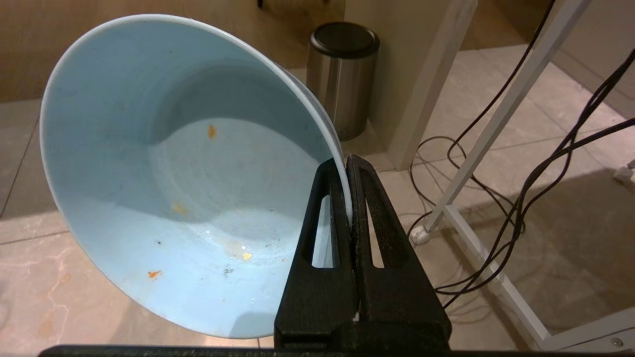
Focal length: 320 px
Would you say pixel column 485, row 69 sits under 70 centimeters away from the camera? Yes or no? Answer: no
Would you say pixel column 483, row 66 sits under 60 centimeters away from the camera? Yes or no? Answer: no
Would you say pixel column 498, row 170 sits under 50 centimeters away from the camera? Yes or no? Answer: no
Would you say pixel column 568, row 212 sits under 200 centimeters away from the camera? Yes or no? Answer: yes
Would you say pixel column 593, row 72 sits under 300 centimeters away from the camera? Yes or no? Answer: yes
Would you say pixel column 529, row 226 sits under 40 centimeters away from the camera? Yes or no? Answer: no
